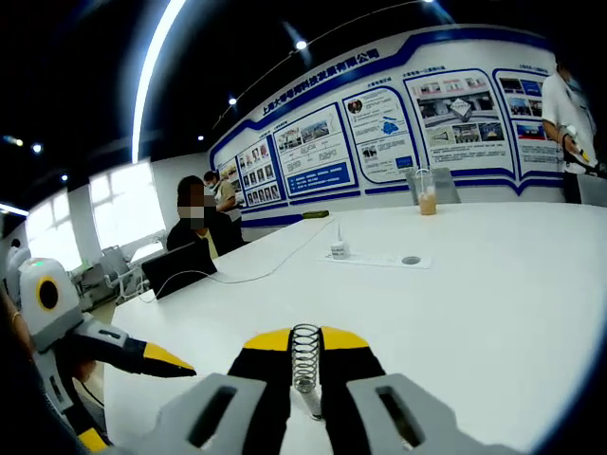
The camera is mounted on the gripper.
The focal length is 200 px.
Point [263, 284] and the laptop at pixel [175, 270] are 30.3 centimeters apart.
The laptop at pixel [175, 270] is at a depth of 50.1 centimeters.
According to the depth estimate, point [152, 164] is 332.2 centimeters from the camera.
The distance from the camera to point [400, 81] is 141.9 centimeters.
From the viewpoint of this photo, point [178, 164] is 381.9 centimeters away.
